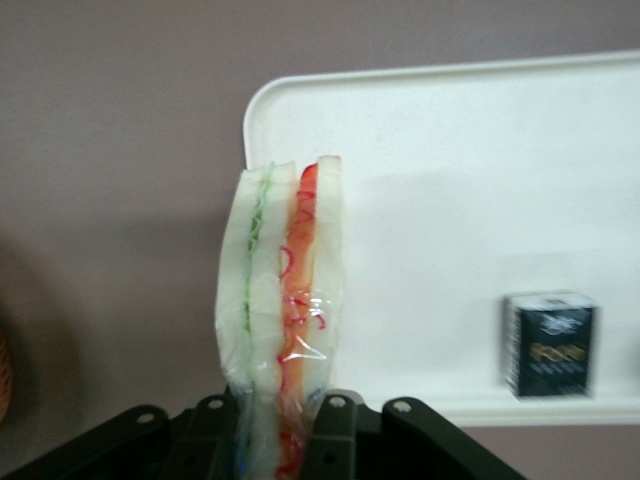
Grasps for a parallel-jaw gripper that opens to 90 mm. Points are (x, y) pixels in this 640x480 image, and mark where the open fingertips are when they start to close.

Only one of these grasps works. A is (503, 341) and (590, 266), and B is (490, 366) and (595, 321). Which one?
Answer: B

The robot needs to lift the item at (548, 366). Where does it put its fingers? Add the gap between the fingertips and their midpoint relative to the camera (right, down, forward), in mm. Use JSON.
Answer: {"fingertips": [[491, 299], [602, 310]], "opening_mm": 81, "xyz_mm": [164, 44, 284]}

